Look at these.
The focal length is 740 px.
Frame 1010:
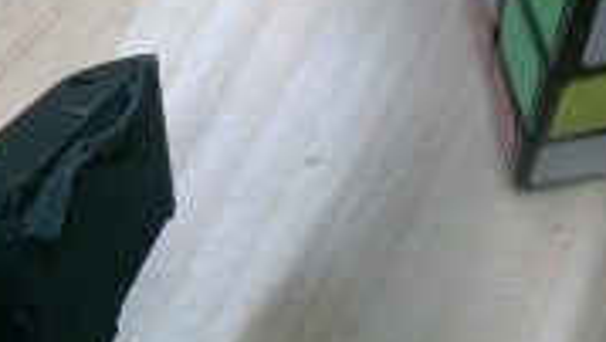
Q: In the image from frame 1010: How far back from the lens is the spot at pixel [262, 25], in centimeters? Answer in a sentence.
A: I'd estimate 14.4 cm.
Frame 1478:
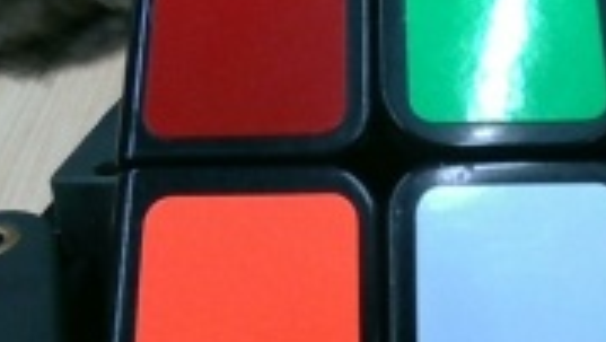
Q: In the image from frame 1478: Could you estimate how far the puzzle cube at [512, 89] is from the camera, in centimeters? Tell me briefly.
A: 6.9 cm, roughly.
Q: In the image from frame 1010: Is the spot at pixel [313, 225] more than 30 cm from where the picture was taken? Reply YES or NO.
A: NO
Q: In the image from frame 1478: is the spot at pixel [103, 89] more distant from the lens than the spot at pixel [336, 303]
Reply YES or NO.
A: YES
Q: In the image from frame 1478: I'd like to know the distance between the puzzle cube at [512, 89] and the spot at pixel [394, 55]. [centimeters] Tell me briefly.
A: Best guess: 1.2 cm.
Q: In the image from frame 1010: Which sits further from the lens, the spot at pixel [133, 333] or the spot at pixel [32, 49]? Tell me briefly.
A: The spot at pixel [32, 49], by depth.
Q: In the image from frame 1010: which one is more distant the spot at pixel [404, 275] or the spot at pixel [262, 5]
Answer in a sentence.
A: The spot at pixel [262, 5] is farther.
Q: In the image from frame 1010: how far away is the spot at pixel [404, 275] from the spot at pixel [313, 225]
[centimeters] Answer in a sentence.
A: I get 1.8 cm.
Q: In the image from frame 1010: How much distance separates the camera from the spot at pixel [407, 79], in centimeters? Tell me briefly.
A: Around 13.3 cm.
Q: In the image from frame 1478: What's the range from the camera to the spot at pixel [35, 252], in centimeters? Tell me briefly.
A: Roughly 7.5 cm.
